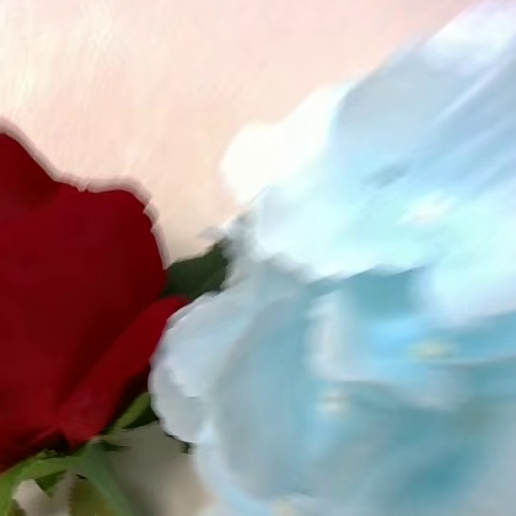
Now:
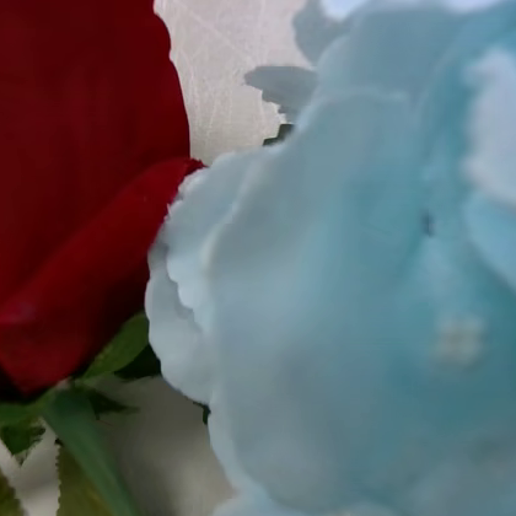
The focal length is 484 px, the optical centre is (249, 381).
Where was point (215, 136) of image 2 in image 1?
[174, 247]
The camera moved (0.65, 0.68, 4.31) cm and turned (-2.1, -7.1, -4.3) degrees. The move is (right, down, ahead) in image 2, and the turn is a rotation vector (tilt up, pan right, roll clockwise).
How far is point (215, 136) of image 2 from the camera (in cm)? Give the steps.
In image 1: (174, 247)
Lens distortion: small
With the camera's turn undone = (174, 247) rotated by (2.1, 7.1, 4.3) degrees = (245, 226)
Parallax in y = 226 − 136 = 90 px
Pixels from centre = 226 − 381 = -155 px
Depth = (focal length × move down − pixels from centre × move ahead) ÷ parallax = (484 × 0.68 − (-155) × 4.31) ÷ 90 = (329.12 − (-668.05)) ÷ 90 = 997.17 ÷ 90 = 11.1 cm
